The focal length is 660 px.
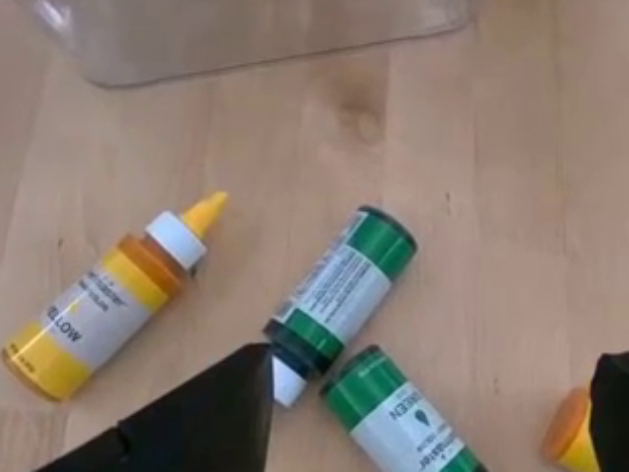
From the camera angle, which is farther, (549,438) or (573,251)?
(573,251)

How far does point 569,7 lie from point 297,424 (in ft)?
0.91

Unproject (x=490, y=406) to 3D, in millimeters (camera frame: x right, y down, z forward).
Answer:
(83, 80, 300)

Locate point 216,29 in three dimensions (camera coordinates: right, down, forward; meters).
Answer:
(-0.046, -0.100, 0.326)

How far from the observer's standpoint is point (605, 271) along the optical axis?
318 mm

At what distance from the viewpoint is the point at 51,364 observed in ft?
0.94

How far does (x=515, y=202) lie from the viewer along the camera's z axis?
333 millimetres

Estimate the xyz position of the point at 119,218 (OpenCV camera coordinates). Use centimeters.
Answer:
(-9.8, -0.8, 34.3)

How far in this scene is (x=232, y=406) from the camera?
3.30 inches

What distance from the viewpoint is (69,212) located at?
1.135 feet

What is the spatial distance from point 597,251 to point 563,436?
10.2 cm

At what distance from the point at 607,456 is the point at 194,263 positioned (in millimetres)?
245

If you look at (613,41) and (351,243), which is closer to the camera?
(351,243)

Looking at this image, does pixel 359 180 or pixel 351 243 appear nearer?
pixel 351 243

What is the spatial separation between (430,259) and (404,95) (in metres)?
0.09

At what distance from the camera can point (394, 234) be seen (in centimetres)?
29.6

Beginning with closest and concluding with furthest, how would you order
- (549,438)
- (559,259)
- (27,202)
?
(549,438), (559,259), (27,202)

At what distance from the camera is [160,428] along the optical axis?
75 mm

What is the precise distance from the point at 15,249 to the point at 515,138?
26.3cm

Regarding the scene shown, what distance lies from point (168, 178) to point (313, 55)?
0.10m

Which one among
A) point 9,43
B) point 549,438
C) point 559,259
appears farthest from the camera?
point 9,43

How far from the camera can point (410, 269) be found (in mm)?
324

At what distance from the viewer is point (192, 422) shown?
76mm
